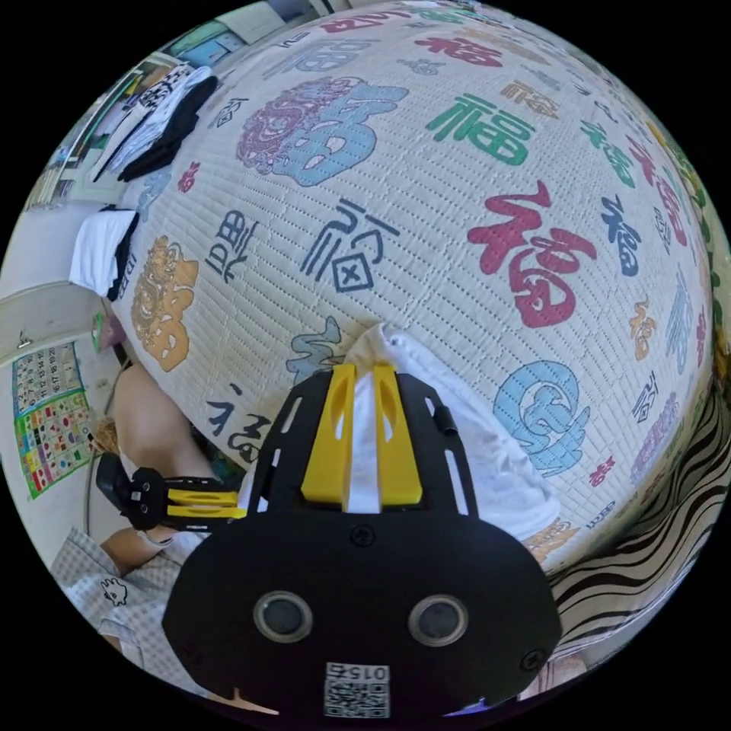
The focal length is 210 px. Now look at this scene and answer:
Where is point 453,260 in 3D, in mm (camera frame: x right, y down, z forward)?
(62, -76, 129)

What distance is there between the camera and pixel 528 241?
111 mm

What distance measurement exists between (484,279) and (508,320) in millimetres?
33

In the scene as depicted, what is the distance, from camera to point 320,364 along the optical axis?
17.0 centimetres

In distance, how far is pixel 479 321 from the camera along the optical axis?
13.6cm

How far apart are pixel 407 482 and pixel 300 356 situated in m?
0.14

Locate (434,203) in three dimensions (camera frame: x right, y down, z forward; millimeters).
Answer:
(50, -118, 120)

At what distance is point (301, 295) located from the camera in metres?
0.16

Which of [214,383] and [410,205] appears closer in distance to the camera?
[410,205]

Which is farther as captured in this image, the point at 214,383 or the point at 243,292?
the point at 214,383

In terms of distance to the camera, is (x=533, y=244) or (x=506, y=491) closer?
(x=533, y=244)

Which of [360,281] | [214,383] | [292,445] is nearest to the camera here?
[292,445]

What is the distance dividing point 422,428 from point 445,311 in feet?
0.31

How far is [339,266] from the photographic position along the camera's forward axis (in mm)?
146

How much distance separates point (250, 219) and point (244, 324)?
98 millimetres

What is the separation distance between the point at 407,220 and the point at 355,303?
0.07 meters

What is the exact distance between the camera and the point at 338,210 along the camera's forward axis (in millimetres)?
134

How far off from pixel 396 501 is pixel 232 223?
0.801 ft

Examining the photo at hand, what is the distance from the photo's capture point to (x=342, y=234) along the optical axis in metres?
0.14

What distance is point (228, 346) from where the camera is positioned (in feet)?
0.61

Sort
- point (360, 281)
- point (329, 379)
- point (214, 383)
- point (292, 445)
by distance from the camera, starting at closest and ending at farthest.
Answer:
1. point (292, 445)
2. point (329, 379)
3. point (360, 281)
4. point (214, 383)

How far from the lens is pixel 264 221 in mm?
147

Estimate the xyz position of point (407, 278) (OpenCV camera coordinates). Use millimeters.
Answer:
(31, -64, 139)
